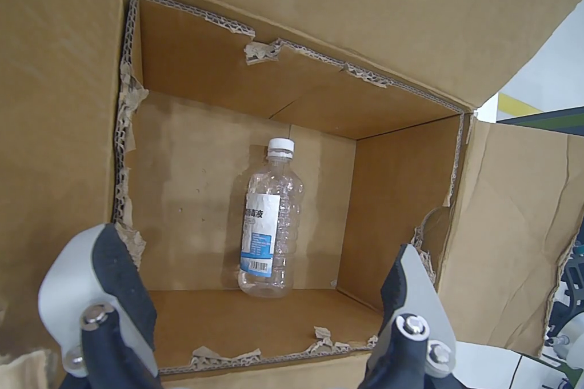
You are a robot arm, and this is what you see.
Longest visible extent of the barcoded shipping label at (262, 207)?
9.0 centimeters
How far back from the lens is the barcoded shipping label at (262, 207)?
30.0 centimeters
